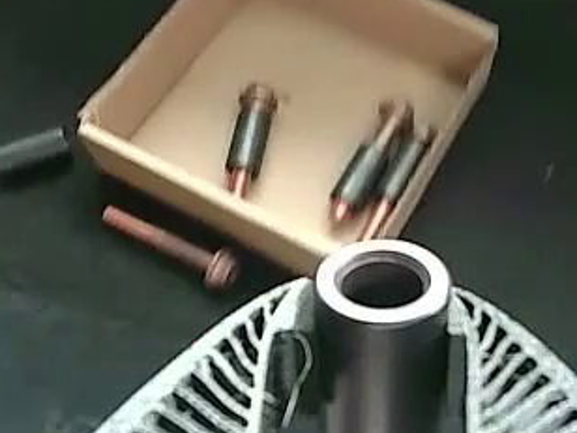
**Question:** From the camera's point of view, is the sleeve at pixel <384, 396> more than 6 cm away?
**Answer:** yes

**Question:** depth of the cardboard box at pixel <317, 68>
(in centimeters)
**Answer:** 48.3 cm

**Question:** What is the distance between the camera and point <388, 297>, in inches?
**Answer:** 5.3 in

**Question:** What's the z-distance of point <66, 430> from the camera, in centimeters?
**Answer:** 40.3 cm

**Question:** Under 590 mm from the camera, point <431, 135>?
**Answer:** yes

